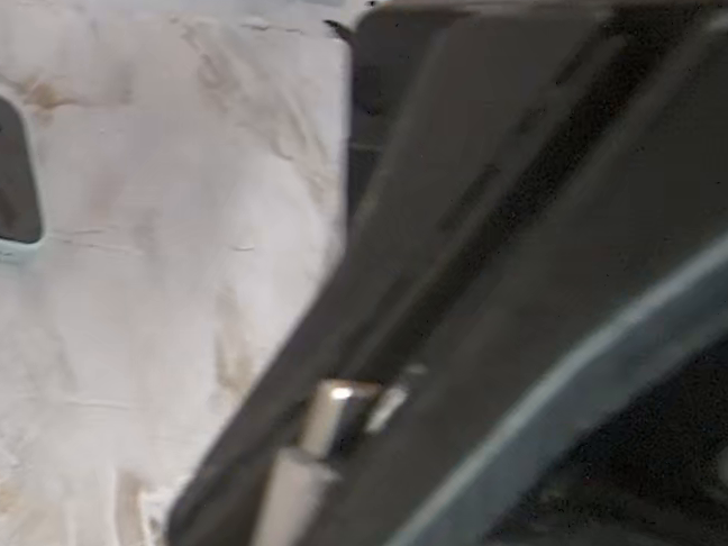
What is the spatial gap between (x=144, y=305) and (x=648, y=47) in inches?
9.67

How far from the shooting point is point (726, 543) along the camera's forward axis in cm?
10.0

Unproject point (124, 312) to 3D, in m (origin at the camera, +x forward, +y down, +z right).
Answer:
(0.303, 0.013, -0.096)

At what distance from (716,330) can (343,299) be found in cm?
3.0

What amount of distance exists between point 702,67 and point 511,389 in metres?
0.039

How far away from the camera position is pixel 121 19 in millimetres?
406

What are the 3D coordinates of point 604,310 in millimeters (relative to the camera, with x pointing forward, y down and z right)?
(73, 4, 18)

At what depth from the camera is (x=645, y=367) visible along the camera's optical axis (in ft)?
0.246

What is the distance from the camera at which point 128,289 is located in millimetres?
312

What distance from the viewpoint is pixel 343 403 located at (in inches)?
2.78

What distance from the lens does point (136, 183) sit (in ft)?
1.146

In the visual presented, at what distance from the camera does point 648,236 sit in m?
0.078

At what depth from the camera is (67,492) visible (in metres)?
0.240

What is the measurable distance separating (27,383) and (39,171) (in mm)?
98

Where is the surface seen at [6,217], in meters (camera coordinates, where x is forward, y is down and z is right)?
(0.267, -0.023, -0.131)

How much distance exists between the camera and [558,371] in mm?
70

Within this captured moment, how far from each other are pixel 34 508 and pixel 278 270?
19.9 cm

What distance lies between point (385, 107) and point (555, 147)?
1.58 inches
